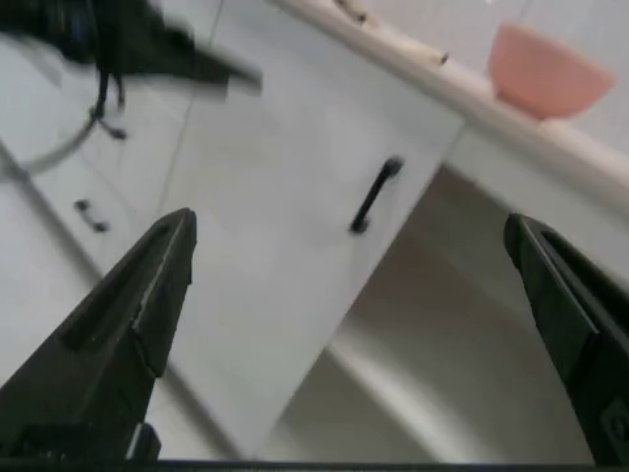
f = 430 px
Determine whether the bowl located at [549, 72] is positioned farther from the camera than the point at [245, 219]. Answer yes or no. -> No.
